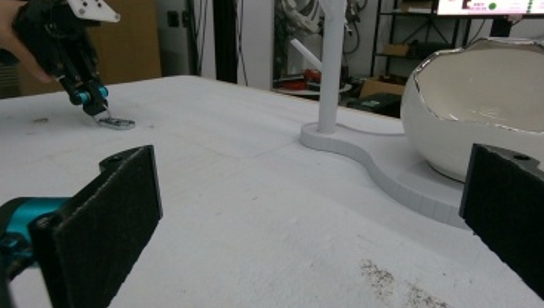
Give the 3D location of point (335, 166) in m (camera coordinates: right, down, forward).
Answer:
(0.061, 0.012, 0.311)

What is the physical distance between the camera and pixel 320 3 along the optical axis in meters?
0.299

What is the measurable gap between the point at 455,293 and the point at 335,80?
9.05 inches

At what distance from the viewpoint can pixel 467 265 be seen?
0.621 feet

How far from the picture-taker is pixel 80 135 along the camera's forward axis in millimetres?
386

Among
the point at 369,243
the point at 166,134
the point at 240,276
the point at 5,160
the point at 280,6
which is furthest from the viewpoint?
the point at 280,6

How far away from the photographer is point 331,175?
0.294 metres

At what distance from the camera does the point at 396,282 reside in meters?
0.179

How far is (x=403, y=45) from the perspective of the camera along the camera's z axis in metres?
2.942

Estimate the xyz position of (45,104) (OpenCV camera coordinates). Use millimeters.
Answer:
(-360, -79, 508)

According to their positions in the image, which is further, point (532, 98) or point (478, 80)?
point (478, 80)

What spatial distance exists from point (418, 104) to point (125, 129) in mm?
338

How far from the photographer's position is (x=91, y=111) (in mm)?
418

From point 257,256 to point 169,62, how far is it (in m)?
2.734

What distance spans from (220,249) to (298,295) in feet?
0.191

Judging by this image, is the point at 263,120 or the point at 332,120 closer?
the point at 332,120

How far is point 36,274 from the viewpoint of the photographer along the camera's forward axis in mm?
184

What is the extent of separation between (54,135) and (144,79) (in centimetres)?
195.3

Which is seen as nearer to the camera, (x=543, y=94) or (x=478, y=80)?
(x=543, y=94)

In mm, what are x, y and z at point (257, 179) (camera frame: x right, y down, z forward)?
(-13, 23, 285)

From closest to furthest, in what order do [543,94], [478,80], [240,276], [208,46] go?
[240,276]
[543,94]
[478,80]
[208,46]

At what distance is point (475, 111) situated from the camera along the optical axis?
0.288 meters

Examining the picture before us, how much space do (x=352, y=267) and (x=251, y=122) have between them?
27.9 centimetres
